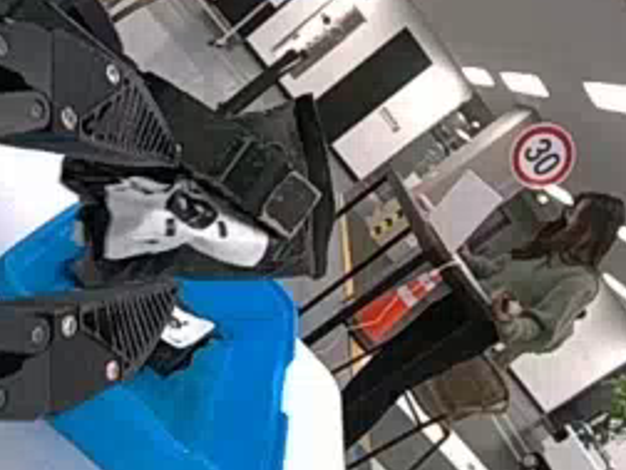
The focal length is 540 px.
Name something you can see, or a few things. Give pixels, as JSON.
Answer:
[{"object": "packet", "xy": [190, 227]}]

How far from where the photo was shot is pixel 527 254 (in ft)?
6.492

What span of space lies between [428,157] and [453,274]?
19.072ft

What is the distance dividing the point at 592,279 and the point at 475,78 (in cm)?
562.1

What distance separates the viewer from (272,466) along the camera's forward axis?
0.405 meters

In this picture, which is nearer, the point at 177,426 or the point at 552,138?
the point at 177,426

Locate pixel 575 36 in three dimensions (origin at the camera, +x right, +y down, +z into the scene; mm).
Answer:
(2001, -1518, 3924)

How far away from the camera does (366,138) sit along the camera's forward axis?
283.43 inches

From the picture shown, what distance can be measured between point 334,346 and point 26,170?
2.916 metres

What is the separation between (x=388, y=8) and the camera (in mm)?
6847

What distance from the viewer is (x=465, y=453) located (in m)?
4.031

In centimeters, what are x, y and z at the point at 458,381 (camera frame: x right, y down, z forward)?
(69.1, 69.4, 253.0)

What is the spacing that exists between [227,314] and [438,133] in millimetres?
7042

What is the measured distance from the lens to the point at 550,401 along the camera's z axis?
6.955 m

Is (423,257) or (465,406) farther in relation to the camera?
(465,406)

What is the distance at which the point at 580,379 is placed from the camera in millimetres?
6935

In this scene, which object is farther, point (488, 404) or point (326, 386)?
point (488, 404)

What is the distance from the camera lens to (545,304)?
1736 millimetres
